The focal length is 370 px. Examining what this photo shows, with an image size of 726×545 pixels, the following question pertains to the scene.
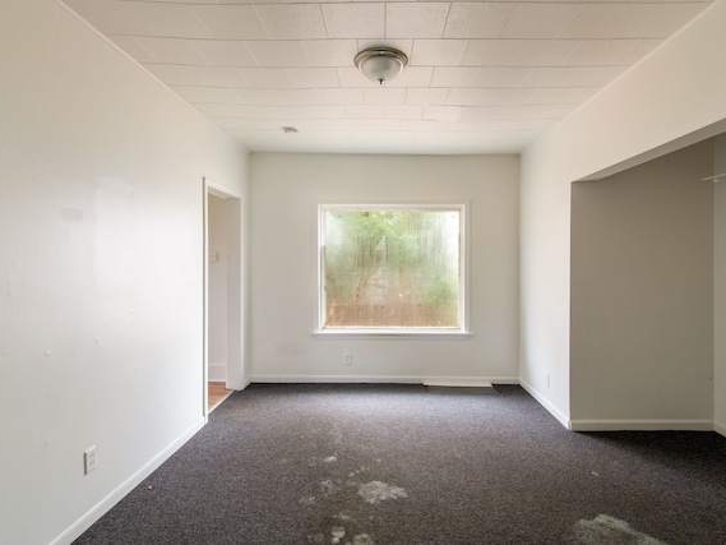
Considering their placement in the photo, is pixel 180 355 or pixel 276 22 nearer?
pixel 276 22

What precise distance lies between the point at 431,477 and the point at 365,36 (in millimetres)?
2553

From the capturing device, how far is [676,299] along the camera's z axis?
2.90m

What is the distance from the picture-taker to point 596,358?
2935 millimetres

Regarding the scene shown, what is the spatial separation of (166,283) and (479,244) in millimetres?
3039

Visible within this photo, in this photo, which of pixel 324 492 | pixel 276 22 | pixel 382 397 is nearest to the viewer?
pixel 276 22

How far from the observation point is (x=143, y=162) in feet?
7.81

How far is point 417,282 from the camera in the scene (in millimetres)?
4253

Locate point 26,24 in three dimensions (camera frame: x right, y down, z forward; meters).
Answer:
(-1.39, -1.02, 1.60)

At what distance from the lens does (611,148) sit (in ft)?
7.83

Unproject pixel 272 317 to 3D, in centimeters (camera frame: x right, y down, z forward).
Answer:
(-100, 50, 417)

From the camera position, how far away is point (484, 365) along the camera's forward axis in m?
4.08

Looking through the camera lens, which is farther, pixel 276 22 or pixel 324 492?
pixel 324 492

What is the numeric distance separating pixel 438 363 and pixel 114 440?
298cm

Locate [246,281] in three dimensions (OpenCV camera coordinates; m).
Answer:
(-1.25, 0.10, 4.09)

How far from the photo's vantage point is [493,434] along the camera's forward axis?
2871mm

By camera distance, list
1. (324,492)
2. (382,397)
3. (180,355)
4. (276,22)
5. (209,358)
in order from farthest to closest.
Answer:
(209,358) > (382,397) > (180,355) > (324,492) > (276,22)

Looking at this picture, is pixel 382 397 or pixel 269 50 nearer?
pixel 269 50

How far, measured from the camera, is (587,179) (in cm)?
283

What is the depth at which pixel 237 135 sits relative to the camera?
3586 millimetres

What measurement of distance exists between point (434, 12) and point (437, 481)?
100 inches

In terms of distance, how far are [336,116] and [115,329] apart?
215cm

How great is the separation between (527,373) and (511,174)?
2.16 meters
